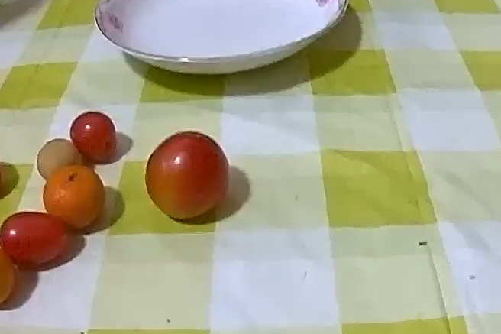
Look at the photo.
Does the width of the red tomato at (189,168) exceed 4 in?
No
Which is the closer of the two, the red tomato at (189,168) or the fruit bowl at (235,9)?
The red tomato
